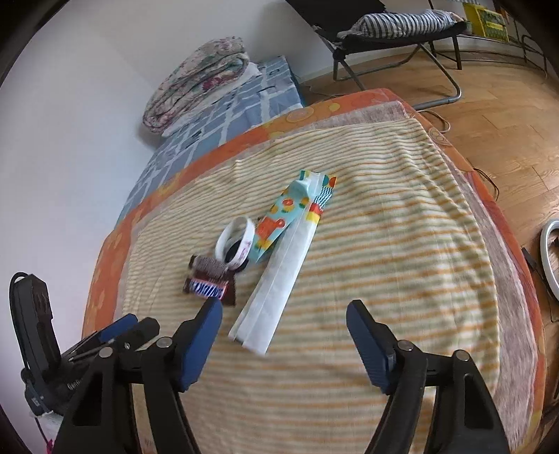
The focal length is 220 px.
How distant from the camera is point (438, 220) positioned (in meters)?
0.169

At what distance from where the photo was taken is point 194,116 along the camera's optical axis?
1.070 m

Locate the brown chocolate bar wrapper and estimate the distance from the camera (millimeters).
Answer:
(209, 283), 218 millimeters

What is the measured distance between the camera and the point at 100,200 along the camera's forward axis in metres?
0.813

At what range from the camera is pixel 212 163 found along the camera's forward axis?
0.468 m

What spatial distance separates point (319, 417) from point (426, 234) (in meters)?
0.188

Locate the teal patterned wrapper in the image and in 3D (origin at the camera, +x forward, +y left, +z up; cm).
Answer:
[283, 216], at (22.9, -0.4, 1.1)

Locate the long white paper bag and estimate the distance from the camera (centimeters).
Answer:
(280, 280), 19.8 centimeters

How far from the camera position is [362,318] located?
0.090 meters

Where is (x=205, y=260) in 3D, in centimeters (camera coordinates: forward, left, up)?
(22.3, 8.0, -3.5)

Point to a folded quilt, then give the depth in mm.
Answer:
[199, 83], 949 mm

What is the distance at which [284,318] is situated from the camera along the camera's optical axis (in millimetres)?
190

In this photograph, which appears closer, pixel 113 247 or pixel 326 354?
pixel 326 354

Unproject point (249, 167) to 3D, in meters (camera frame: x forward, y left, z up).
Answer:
(0.346, 0.049, 0.098)

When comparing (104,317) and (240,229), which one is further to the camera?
(104,317)

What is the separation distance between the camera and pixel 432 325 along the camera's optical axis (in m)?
0.128

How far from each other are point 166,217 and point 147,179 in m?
0.622

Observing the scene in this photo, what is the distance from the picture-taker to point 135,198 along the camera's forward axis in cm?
82.7

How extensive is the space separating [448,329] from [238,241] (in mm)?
238

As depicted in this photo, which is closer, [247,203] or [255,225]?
[255,225]

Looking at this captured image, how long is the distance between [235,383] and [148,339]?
0.096 metres
